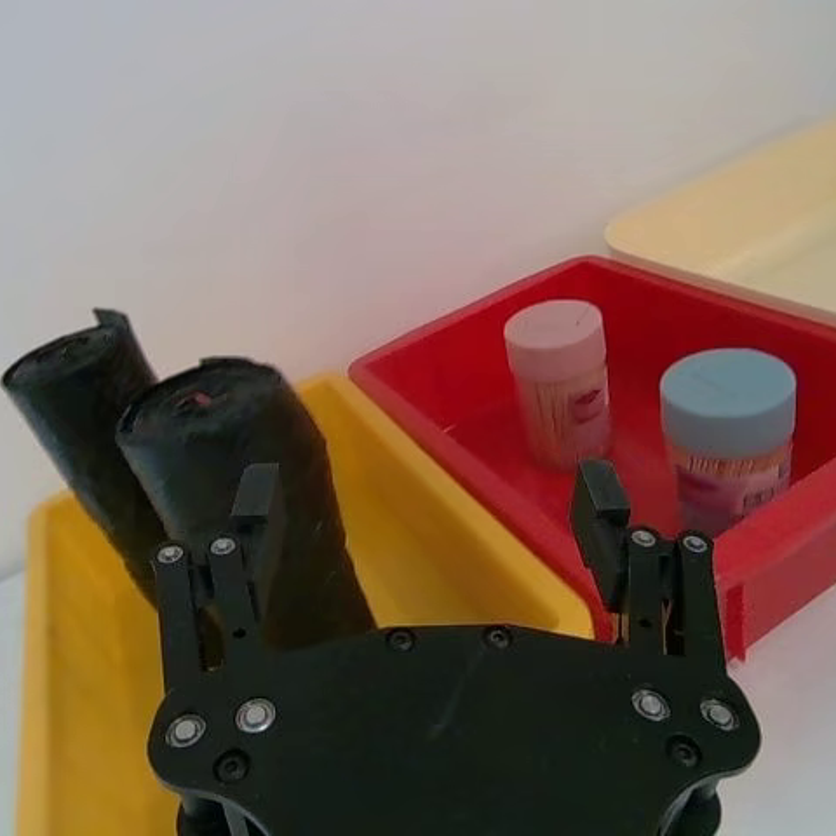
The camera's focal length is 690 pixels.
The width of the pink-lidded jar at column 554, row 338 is 1.9 inches.
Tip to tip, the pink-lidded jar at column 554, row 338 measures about 3.6 inches.
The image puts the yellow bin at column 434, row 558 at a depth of 13.5 inches.
